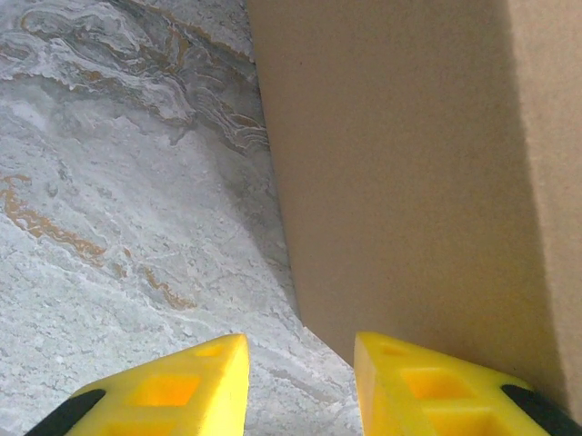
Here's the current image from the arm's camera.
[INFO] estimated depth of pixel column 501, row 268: 6.2 cm
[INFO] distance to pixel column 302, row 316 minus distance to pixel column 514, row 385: 14.0 cm
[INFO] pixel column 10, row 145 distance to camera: 17.2 cm
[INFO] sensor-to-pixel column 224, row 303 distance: 19.9 cm
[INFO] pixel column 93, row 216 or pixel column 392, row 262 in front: pixel column 392, row 262
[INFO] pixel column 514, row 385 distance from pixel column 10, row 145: 21.8 cm
